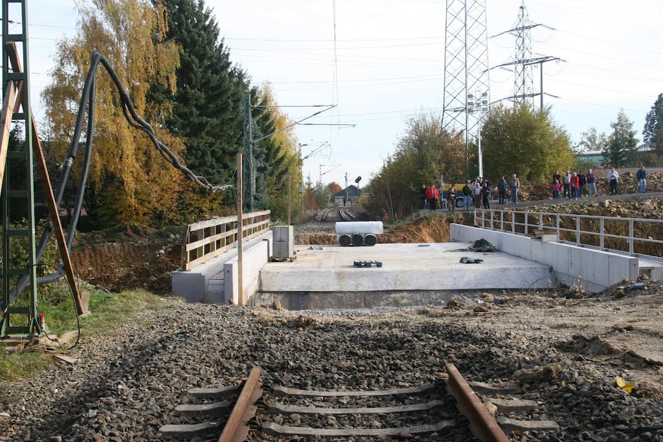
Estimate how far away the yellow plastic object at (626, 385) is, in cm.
519.1
